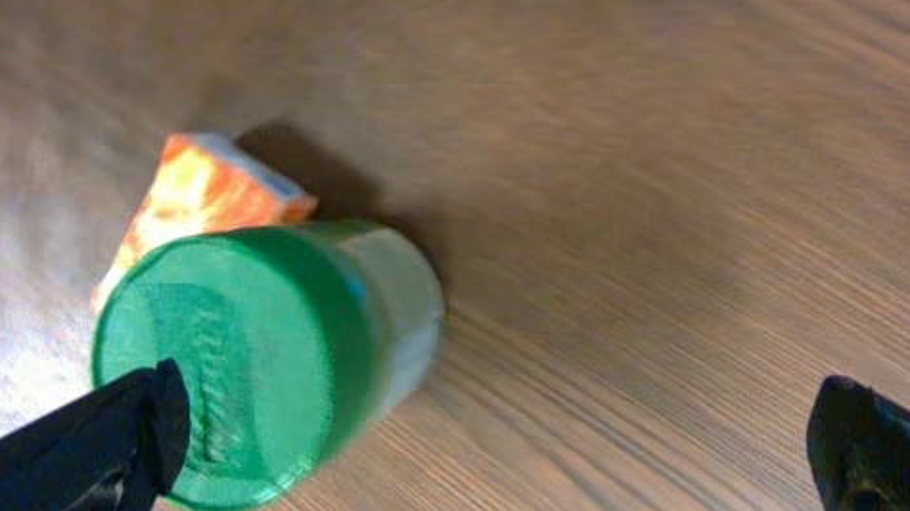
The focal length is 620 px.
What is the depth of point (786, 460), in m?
0.19
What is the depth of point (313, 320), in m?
0.14
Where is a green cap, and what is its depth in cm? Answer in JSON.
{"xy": [240, 301], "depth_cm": 14.3}
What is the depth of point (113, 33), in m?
0.26
